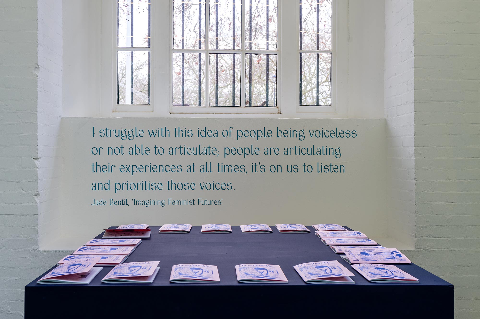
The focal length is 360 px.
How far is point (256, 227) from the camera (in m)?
2.100
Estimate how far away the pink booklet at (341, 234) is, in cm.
193.6
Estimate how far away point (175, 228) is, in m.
2.076
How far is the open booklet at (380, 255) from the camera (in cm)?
152.9
